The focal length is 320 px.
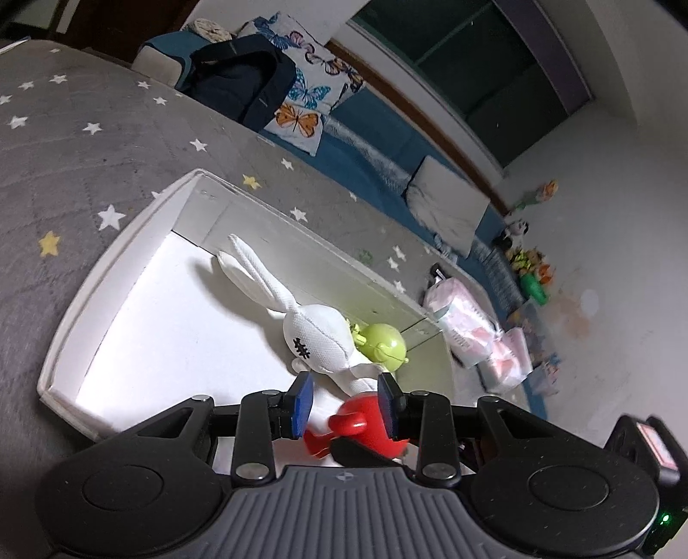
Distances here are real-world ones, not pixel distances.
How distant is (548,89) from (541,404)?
8.300 feet

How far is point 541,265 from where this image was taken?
198.7 centimetres

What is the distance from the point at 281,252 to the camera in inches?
9.52

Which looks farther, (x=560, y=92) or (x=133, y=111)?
(x=560, y=92)

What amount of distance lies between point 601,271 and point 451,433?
2.303 metres

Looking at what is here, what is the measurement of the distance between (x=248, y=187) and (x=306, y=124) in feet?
3.687

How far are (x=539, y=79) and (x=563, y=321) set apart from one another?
2005 mm

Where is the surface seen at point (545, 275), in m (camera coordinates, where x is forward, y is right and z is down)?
(1.946, 1.414, -0.177)

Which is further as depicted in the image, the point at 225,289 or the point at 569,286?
the point at 569,286

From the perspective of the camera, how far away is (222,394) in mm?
189

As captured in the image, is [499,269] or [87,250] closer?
[87,250]

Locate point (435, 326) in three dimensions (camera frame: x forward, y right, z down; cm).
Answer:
(30.4, 8.7, 2.6)

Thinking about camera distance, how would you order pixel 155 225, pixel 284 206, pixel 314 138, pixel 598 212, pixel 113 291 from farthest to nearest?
pixel 598 212 > pixel 314 138 > pixel 284 206 > pixel 155 225 > pixel 113 291

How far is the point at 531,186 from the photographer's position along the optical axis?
2253mm

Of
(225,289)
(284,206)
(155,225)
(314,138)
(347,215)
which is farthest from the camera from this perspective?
(314,138)

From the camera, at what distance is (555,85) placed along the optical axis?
1.805m

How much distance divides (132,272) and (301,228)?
126 mm

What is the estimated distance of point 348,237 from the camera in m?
0.432

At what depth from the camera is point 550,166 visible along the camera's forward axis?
2.126m

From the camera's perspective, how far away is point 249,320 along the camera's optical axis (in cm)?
23.6

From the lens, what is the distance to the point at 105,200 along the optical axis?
0.193 metres

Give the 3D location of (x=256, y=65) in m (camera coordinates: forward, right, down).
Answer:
(0.839, -0.311, -0.807)

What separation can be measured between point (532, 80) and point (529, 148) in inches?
26.66
